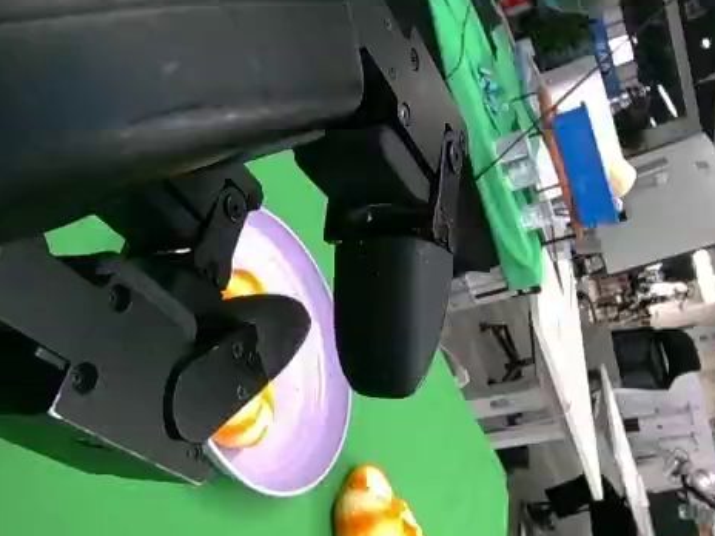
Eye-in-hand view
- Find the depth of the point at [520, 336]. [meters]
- Its depth is about 4.211 meters.
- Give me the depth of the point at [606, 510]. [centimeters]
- It's roughly 296.2 centimeters from the lens.
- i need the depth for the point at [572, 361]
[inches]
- It's roughly 59.6 inches from the lens.
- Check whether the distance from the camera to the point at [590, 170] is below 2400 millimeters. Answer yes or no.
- Yes
